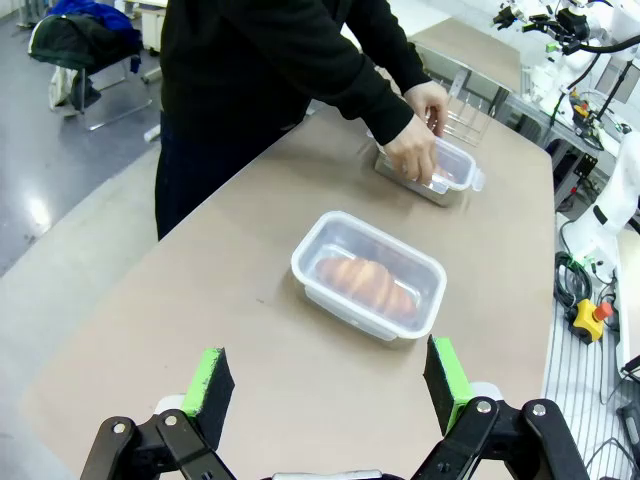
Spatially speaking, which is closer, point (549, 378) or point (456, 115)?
point (549, 378)

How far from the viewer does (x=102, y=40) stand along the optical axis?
1521 millimetres

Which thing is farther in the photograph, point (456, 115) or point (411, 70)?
point (456, 115)

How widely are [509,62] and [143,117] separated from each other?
2.35 m

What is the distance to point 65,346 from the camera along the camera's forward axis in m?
0.36

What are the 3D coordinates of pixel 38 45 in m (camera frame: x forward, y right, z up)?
(1.295, -1.498, 1.066)

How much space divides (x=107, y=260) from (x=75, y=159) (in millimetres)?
842

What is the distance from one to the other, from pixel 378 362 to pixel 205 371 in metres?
0.34

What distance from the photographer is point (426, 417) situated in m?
0.40

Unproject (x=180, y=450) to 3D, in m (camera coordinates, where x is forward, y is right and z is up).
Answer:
(0.089, -0.041, -0.060)

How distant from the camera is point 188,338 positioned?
40.6 centimetres

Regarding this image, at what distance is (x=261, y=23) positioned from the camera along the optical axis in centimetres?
43.2

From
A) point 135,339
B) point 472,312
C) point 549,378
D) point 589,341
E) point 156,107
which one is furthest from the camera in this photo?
point 156,107

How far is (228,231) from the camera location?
0.52 meters

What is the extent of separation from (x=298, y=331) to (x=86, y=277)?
130.6 cm

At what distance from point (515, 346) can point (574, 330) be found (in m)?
0.37

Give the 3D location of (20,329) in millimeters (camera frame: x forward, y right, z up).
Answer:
(1105, -1232, -347)

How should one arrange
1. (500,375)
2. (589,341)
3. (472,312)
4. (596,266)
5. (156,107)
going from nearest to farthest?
1. (500,375)
2. (472,312)
3. (589,341)
4. (596,266)
5. (156,107)

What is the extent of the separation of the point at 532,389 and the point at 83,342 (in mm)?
618

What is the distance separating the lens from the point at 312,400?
1.285 ft

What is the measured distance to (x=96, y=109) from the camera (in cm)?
203.8

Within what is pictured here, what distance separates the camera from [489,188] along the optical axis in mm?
727

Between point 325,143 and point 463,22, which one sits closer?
point 325,143
